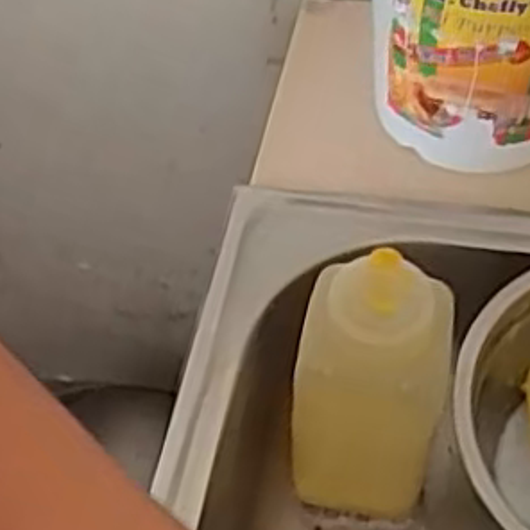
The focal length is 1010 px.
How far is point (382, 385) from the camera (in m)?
0.52
